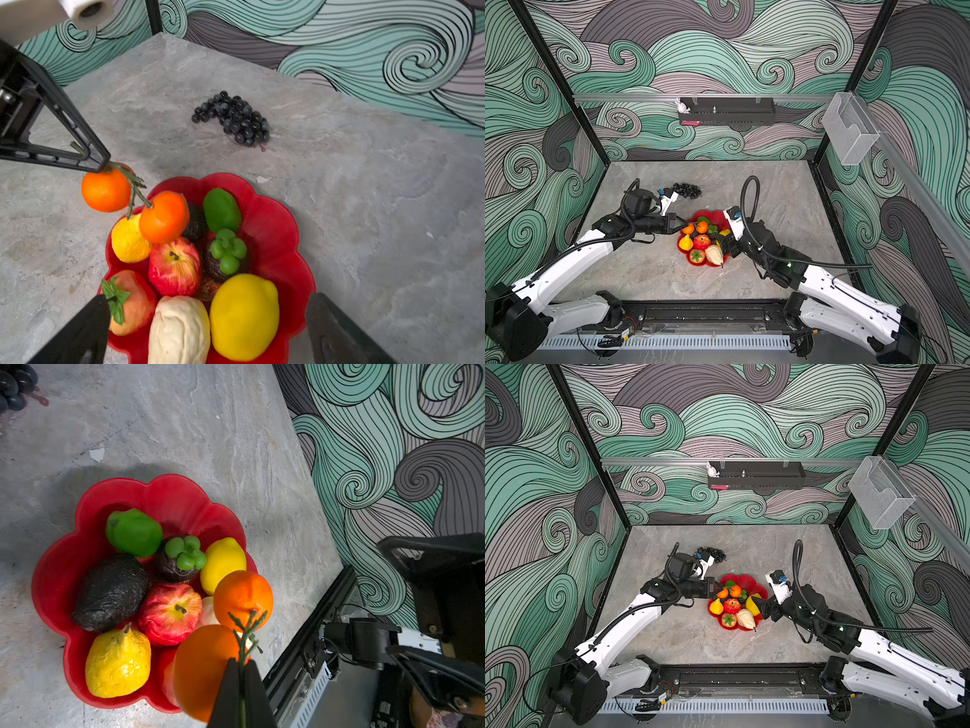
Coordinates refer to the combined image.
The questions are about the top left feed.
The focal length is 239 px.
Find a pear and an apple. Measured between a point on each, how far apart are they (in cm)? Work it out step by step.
Pear: pixel (177, 337), depth ≈ 22.2 cm
Apple: pixel (174, 266), depth ≈ 26.6 cm
Difference in the image plane ≈ 4.5 cm
Depth difference = 26.6 - 22.2 = 4.4 cm
Straight-line distance = sqrt(difference in the image plane^2 + depth difference^2) = sqrt(4.5^2 + 4.4^2) = 6.3 cm
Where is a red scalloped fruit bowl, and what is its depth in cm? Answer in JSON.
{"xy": [273, 218], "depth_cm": 32.8}
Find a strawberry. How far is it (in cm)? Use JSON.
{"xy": [132, 301], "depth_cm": 23.8}
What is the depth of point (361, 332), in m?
0.072
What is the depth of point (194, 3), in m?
0.690
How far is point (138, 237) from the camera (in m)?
0.285
